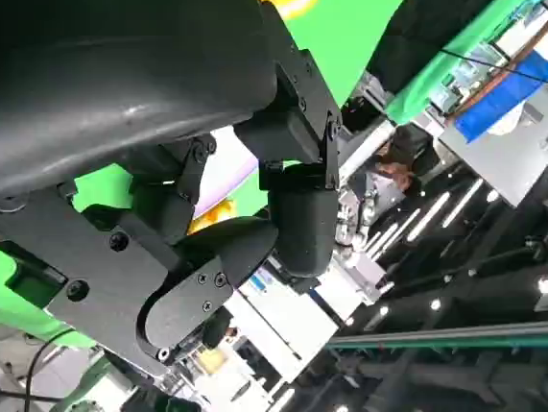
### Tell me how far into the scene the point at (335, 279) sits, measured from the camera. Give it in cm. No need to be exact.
357 cm or so.

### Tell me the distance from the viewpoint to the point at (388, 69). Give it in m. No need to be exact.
The camera is 0.94 m from the point at (388, 69).

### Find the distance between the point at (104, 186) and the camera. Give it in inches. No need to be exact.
I'd estimate 11 in.

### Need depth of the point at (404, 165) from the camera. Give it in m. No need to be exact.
The depth is 3.04 m.

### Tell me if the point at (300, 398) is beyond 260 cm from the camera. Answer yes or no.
Yes.

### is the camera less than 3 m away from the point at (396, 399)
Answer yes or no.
No.

